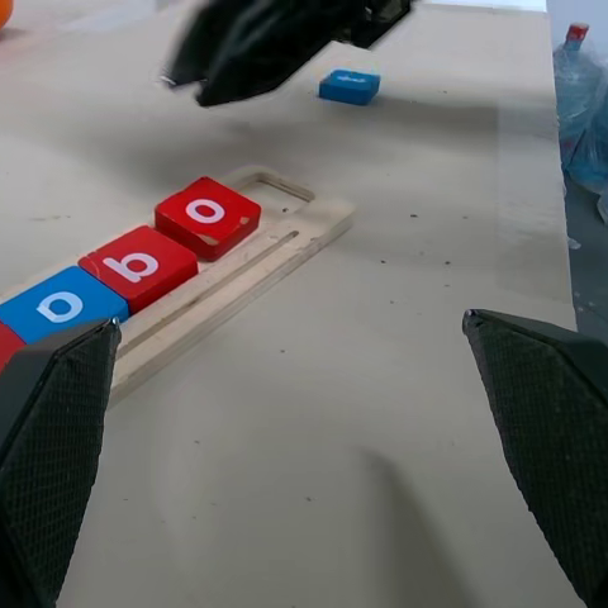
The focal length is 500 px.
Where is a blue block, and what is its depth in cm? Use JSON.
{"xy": [350, 86], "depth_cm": 30.9}
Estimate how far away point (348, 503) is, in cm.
12.1
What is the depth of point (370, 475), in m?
0.127
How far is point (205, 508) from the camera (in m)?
0.121
